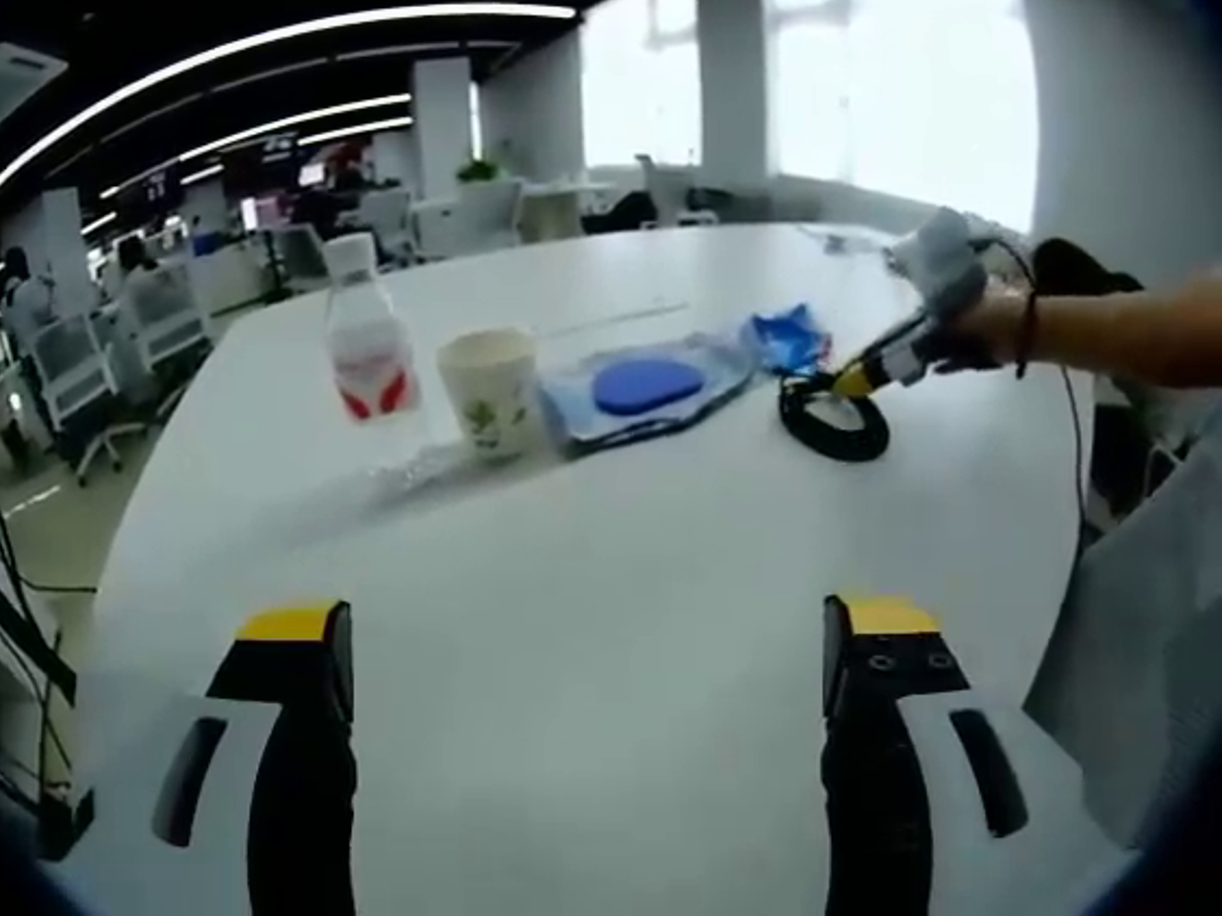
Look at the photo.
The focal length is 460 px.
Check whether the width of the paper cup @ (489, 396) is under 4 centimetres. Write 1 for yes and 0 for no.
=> 0
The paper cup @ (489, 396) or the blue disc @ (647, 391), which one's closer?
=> The paper cup.
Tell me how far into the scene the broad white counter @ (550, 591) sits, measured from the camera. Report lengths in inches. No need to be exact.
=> 9 inches.
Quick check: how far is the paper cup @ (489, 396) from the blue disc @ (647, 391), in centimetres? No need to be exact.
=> 15 centimetres.
